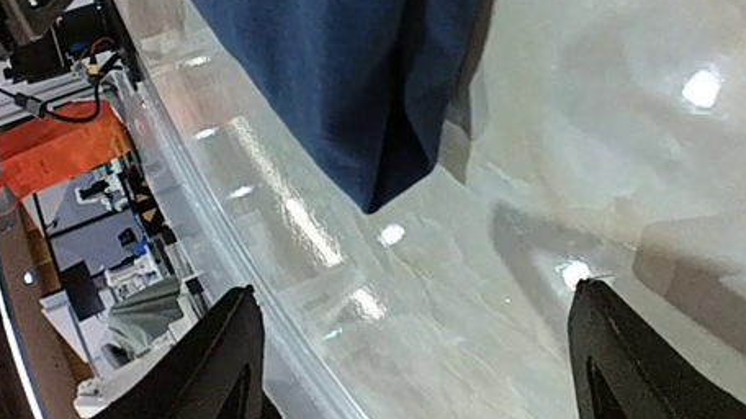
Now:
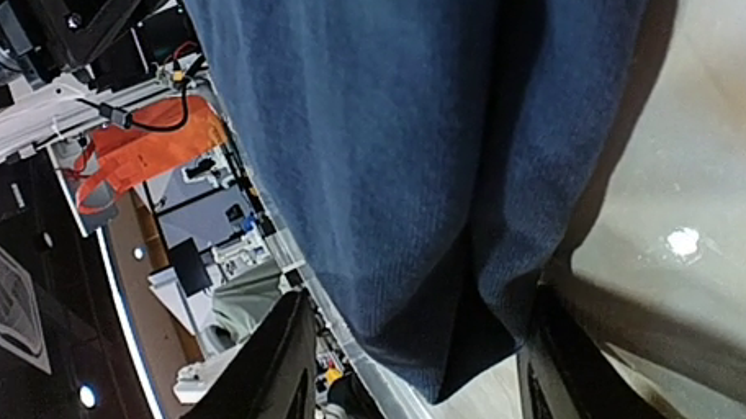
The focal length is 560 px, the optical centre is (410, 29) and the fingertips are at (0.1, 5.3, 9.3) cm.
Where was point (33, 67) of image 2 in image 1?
out of view
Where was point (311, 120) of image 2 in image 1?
out of view
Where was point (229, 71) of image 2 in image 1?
out of view
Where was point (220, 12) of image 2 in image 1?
out of view
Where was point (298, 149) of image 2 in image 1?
[276, 6]
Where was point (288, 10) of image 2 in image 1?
out of view
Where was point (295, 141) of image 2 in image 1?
[274, 0]
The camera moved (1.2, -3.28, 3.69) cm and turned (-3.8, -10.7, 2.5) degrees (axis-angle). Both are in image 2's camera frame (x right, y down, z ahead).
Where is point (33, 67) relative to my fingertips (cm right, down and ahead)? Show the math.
In image 1: out of view, so can't triangulate
Depth ~ 22.5 cm
Right of the camera ~ -18.0 cm
Down from the camera ~ 1.8 cm
From the fingertips = (right, down, depth) - fingertips = (-18.0, 1.8, 22.5) - (0.1, 5.3, 9.3) = (-18.1, -3.5, 13.2) cm
Between the fingers? no
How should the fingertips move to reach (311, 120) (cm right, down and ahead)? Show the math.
In image 1: out of view, so can't triangulate
Depth ~ 8.1 cm
Right of the camera = (x - centre x) * depth / focal length = (311 - 410) * 8.1 / 560 = -1.4 cm
Down from the camera = (y - centre y) * depth / focal length = (120 - 29) * 8.1 / 560 = 1.3 cm
From the fingertips = (right, down, depth) - fingertips = (-1.4, 1.3, 8.1) - (0.1, 5.3, 9.3) = (-1.5, -4.0, -1.2) cm
Between the fingers? no
